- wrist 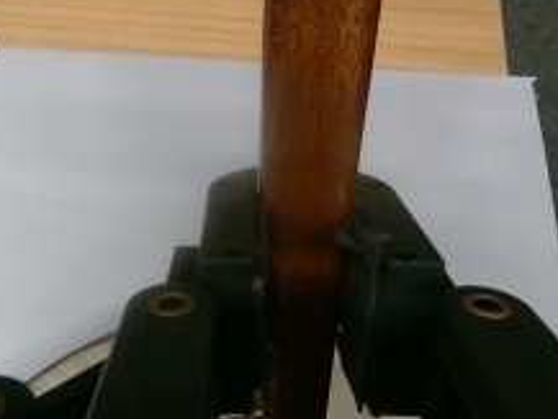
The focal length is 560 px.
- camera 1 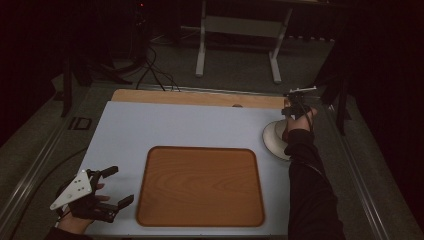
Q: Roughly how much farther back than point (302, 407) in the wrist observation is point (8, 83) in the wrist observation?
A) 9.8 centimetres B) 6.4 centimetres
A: A) 9.8 centimetres
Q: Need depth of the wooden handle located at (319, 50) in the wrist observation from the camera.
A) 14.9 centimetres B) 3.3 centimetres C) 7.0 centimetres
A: C) 7.0 centimetres
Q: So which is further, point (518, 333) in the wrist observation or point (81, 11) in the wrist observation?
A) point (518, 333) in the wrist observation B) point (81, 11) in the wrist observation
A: B) point (81, 11) in the wrist observation
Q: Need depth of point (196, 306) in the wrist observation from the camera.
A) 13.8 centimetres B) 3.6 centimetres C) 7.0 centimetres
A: C) 7.0 centimetres
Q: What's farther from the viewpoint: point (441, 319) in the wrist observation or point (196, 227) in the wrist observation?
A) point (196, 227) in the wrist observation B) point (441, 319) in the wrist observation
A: A) point (196, 227) in the wrist observation
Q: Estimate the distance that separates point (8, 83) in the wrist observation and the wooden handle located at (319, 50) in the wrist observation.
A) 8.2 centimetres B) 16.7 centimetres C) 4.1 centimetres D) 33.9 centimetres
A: B) 16.7 centimetres
